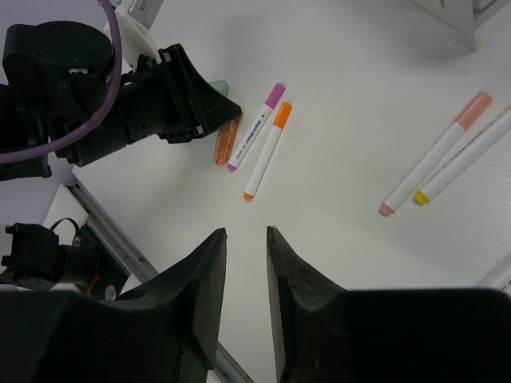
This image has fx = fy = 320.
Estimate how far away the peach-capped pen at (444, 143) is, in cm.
24.8
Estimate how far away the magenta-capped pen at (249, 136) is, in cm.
38.7
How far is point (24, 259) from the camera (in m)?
0.426
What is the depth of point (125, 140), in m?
0.310
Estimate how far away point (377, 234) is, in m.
0.275
